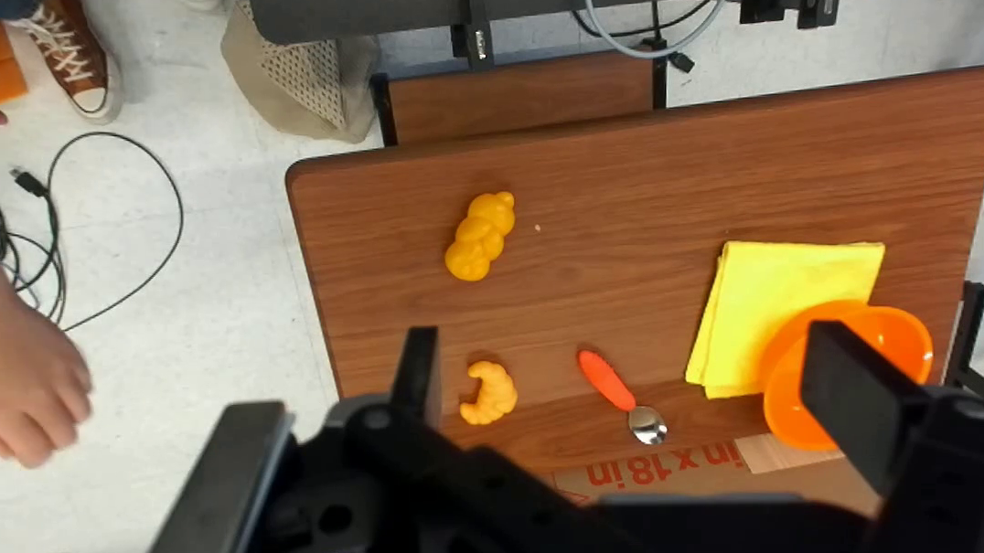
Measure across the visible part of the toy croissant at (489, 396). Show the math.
Physical size ~ 6.3 cm
Opposite edges: (483, 425), (497, 363)
Size in pixels = sqrt((497 - 483)**2 + (425 - 363)**2) = 64 px
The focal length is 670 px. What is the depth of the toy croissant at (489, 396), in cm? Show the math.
Depth = focal length * physical size / size in pixels = 670 * 6.3 / 64 = 66.0 cm
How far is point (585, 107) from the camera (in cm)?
119.3
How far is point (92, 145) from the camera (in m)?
1.226
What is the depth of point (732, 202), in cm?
59.1
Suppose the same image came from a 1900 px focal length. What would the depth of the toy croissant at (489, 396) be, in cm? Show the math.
Depth = focal length * physical size / size in pixels = 1900 * 6.3 / 64 = 187.0 cm
